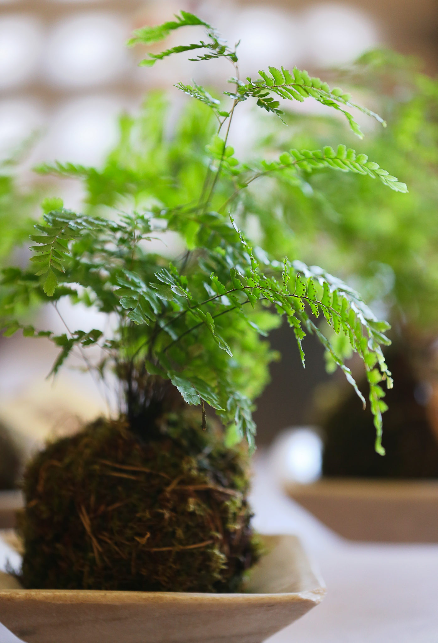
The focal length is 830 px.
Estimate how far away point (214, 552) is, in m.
0.355
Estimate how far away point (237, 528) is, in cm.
37.0
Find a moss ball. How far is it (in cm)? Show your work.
Location: (137, 511)
Opposite edges: (21, 517), (247, 505)
Apparent span = √((247 − 21)² + (517 − 505)²) = 226 px
Actual span ≈ 10.0 cm
Depth = focal length × actual span / apparent span = 830 × 10.0 / 226 = 36.7 cm
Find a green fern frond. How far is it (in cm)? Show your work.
Location: (300, 92)
Opposite edges: (247, 79), (385, 122)
Apparent span = √((385 − 247)² + (122 − 79)²) = 145 px
Actual span ≈ 5.6 cm
Depth = focal length × actual span / apparent span = 830 × 5.6 / 145 = 32.1 cm
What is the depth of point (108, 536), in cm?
35.5
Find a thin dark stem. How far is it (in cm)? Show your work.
Location: (222, 154)
Opposite edges: (208, 206), (236, 99)
Apparent span = √((236 − 208)² + (206 − 99)²) = 111 px
Actual span ≈ 4.8 cm
Depth = focal length × actual span / apparent span = 830 × 4.8 / 111 = 35.9 cm
